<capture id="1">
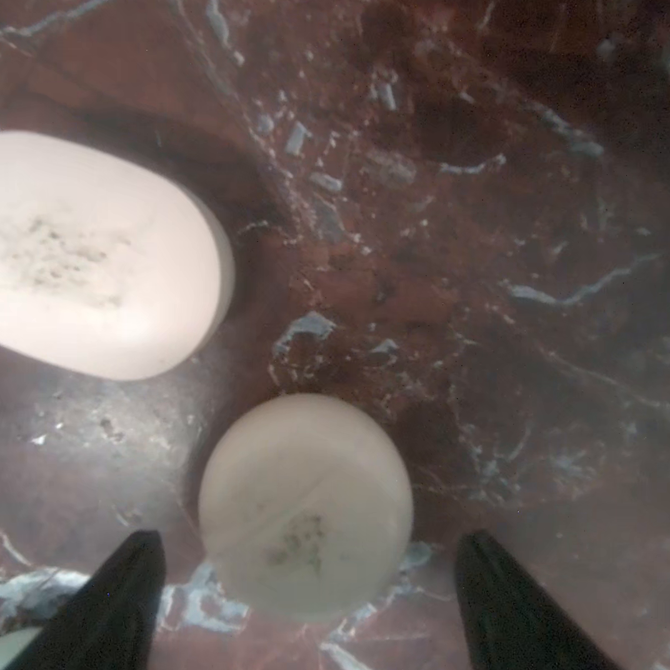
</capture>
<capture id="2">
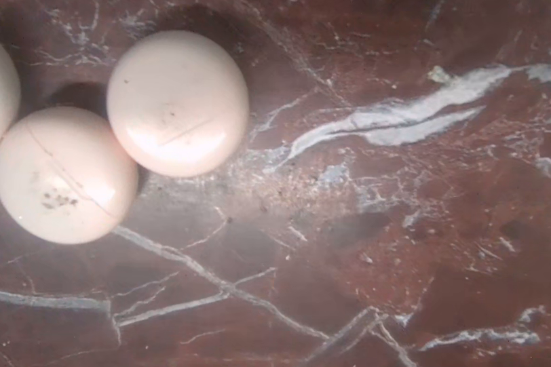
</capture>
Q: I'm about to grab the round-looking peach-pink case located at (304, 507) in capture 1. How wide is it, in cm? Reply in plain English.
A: Probably around 4.8 centimeters.
